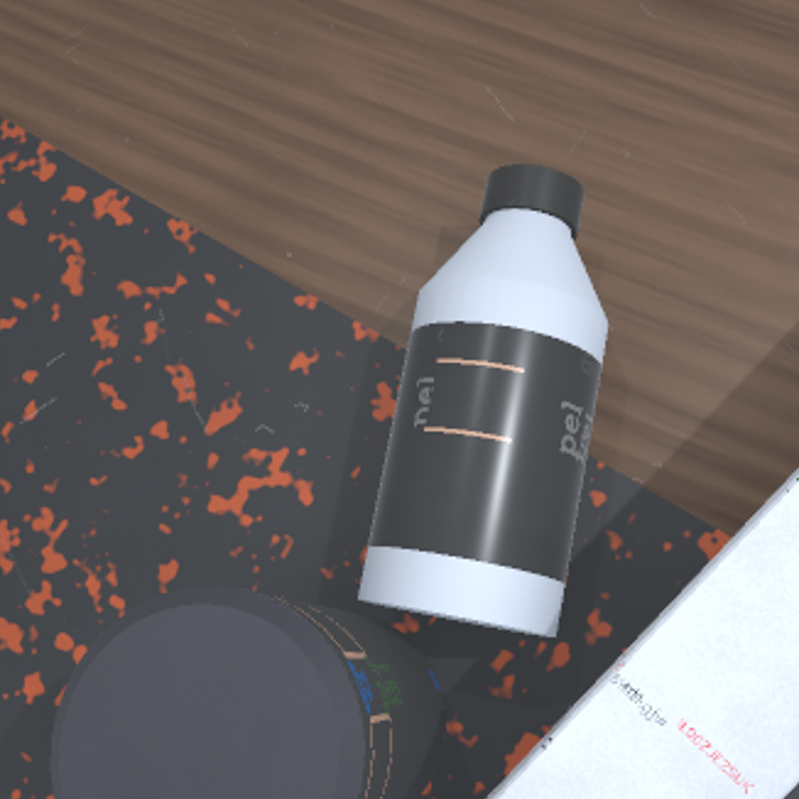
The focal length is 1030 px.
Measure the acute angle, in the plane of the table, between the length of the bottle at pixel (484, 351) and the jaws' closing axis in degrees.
78
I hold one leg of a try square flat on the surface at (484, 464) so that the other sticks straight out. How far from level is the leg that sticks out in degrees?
82
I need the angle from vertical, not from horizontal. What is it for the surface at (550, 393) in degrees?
52
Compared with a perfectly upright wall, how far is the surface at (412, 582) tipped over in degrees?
71
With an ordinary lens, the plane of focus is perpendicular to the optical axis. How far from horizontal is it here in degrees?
18
